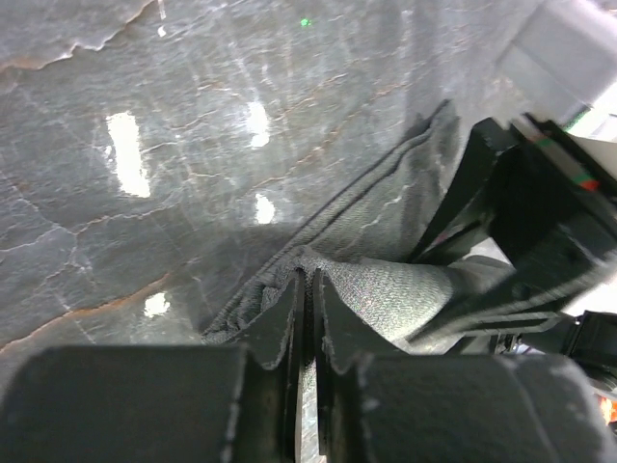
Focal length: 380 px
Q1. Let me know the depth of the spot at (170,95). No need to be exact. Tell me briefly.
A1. Roughly 12 cm.

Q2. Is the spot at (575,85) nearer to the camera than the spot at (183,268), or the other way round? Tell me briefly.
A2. Should be the spot at (575,85).

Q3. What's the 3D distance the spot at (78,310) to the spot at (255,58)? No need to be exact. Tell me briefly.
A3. Estimated: 11 cm.

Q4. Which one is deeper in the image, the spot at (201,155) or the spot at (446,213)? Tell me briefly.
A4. It's the spot at (446,213).

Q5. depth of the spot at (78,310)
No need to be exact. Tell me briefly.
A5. Maybe 12 cm.

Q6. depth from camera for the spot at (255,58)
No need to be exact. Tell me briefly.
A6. 14 cm.

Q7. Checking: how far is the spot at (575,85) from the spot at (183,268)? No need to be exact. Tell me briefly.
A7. Straight line: 15 cm.

